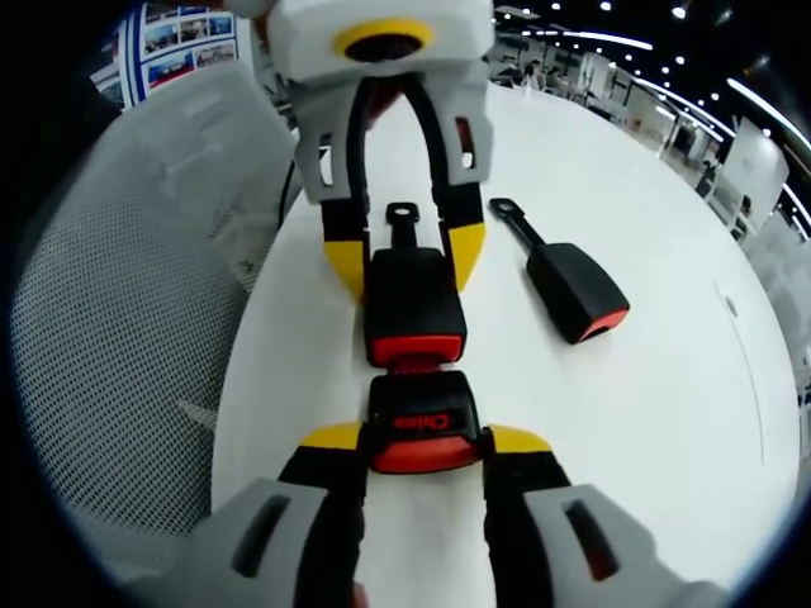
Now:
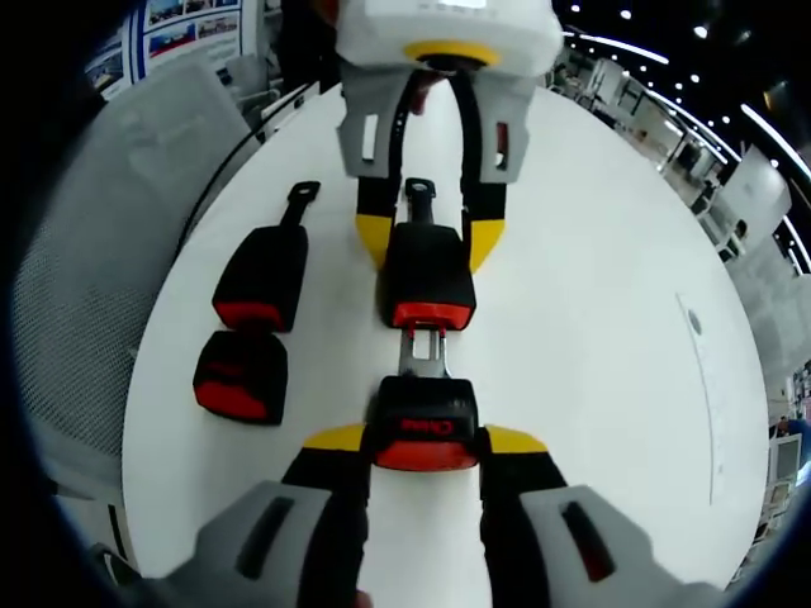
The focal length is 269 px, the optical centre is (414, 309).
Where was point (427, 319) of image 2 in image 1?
moved
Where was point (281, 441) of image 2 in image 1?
[470, 481]
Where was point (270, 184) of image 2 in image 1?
hidden
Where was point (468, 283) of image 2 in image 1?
moved
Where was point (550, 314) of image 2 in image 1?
[643, 317]
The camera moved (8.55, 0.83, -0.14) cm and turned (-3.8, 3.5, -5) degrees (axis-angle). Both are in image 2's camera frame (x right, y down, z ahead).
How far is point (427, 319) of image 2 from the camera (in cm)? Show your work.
In image 1: it moved, so can't triangulate
Estimated depth ≈ 15.1 cm
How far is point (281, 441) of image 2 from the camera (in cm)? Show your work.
In image 1: (470, 481)
Lens distortion: too large to triangulate
Estimated depth ≈ 12.0 cm
